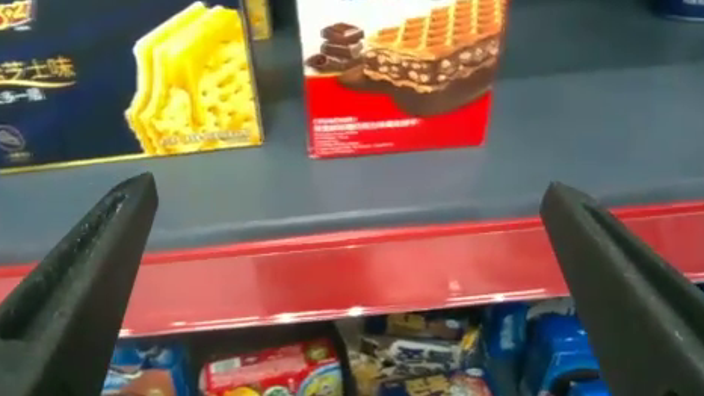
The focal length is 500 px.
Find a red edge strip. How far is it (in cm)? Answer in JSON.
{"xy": [372, 271], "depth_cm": 23.7}
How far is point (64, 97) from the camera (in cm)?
26.6
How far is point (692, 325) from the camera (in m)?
0.080
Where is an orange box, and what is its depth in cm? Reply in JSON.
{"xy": [271, 386], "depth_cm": 56.4}
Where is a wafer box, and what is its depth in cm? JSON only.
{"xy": [402, 6], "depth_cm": 22.2}
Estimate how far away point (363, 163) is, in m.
0.272
